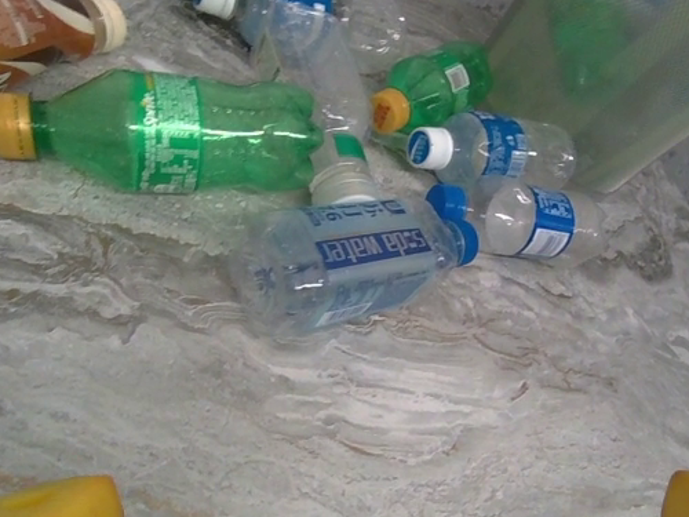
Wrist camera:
Taking horizontal pixel position as a number rising toward the right, does the blue-labelled bottle at pixel (314, 266) score higher than the green bottle at pixel (144, 131)?
A. yes
B. no
A
If you reflected this image in a mirror held along its side edge, would the reflection show the green bottle at pixel (144, 131) to the right or left of the blue-labelled bottle at pixel (314, 266)?
A. left
B. right
B
